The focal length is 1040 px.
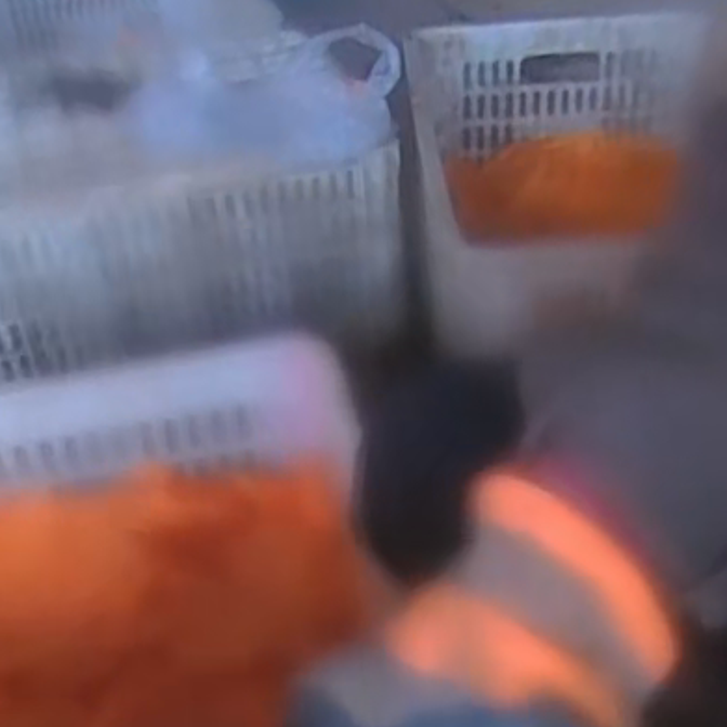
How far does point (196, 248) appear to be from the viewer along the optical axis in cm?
90.8

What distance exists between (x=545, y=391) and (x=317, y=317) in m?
0.699

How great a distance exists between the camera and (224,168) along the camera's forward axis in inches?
33.91

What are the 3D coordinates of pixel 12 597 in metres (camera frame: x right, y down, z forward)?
(-0.198, 0.132, 0.584)

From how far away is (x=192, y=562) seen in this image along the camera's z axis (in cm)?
59.7

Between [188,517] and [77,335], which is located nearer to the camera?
[188,517]

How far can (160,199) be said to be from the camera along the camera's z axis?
0.865 meters

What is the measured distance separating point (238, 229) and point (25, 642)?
1.448ft

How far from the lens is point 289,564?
0.603 metres

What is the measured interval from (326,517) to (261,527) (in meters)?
0.039

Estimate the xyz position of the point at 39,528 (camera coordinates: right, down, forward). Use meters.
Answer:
(-0.186, 0.096, 0.598)

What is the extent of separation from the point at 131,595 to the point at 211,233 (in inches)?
15.62

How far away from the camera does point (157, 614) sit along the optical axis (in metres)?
0.584

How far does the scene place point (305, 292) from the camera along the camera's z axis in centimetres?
97.0

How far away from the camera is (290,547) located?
0.606 meters

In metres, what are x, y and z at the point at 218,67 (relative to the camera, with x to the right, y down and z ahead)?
(-0.149, -0.303, 1.088)

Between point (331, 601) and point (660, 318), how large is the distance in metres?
0.363

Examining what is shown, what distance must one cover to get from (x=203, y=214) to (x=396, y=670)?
0.668m

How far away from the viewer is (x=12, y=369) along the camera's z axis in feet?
3.125
